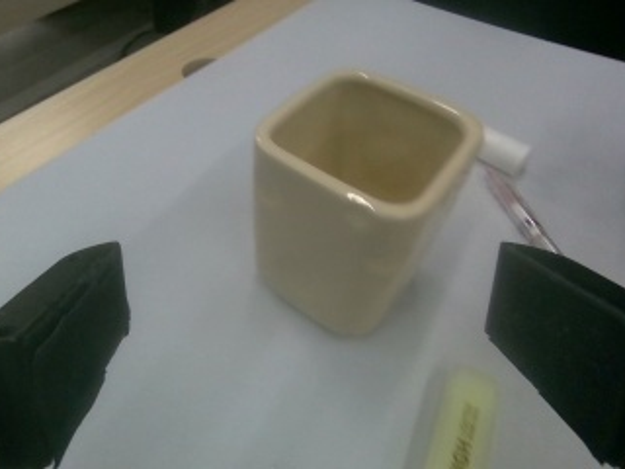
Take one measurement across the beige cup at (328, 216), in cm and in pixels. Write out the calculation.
True size: about 12.3 cm
Edges: (287, 300), (395, 84)
Apparent size = sqrt((395 - 287)^2 + (300 - 84)^2) = 241 px
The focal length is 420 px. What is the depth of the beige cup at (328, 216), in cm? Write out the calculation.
Depth = focal length * true size / apparent size = 420 * 12.3 / 241 = 21.4 cm
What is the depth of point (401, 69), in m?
0.407
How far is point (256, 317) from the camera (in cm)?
24.1
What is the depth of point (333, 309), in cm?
21.0
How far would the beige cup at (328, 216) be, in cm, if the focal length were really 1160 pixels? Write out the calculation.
Depth = focal length * true size / apparent size = 1160 * 12.3 / 241 = 59.2 cm
